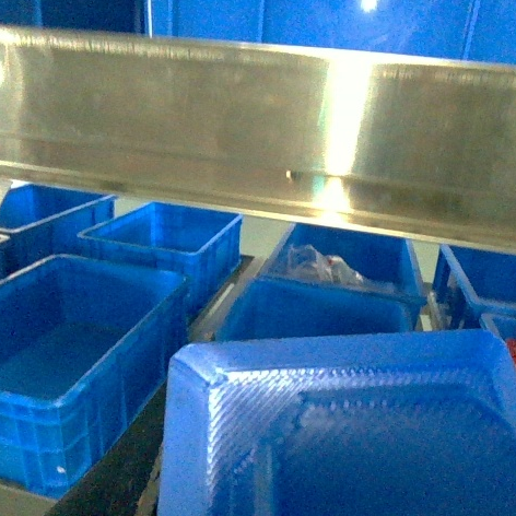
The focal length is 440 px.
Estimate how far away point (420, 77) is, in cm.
23.3
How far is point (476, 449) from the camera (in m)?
0.060
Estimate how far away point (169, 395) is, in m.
0.070
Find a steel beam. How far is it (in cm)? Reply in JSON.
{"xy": [270, 132], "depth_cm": 26.3}
